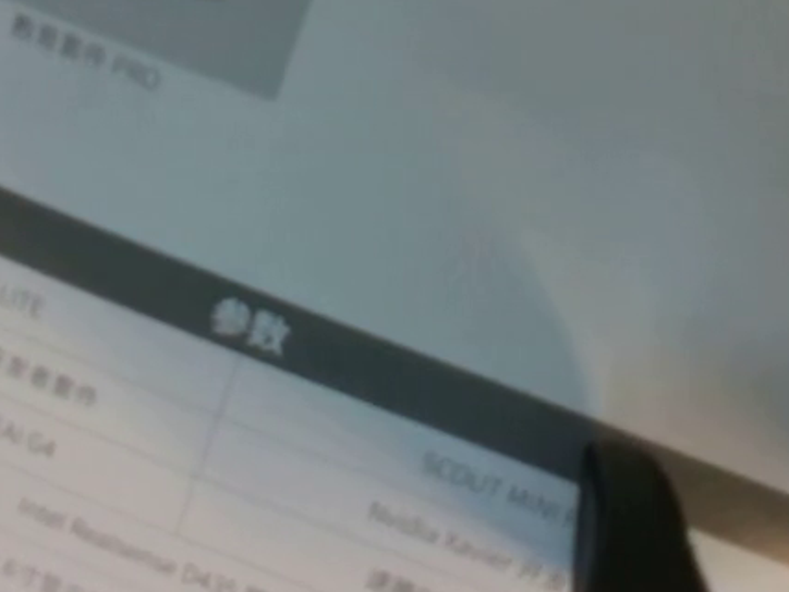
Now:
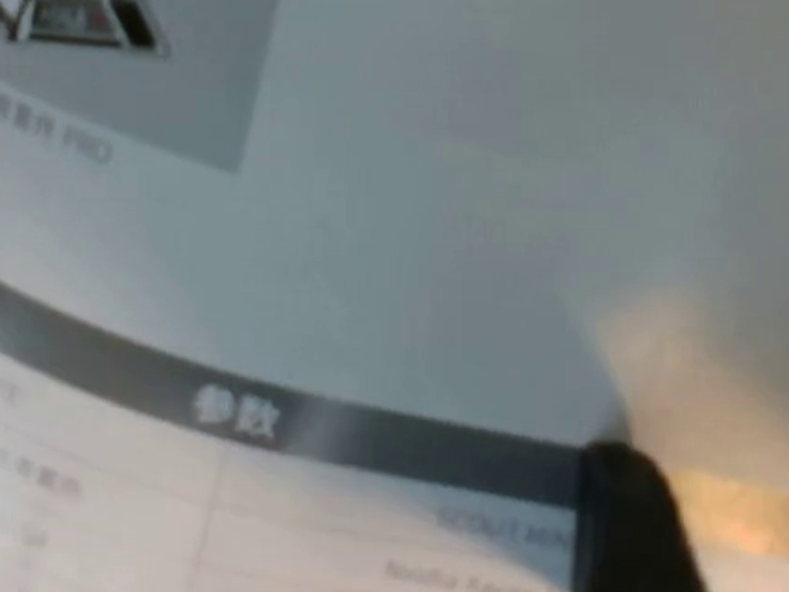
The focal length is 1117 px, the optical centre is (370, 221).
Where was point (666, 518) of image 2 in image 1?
on the gripper
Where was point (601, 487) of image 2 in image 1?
on the gripper
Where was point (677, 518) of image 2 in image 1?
on the gripper
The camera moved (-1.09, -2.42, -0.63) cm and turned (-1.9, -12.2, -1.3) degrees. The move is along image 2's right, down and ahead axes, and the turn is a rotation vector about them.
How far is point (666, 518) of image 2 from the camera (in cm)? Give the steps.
In image 1: it moves with the camera, so can't triangulate
Depth by eye ≈ 9.6 cm
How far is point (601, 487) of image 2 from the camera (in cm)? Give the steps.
In image 1: it moves with the camera, so can't triangulate
Depth by eye ≈ 10.2 cm
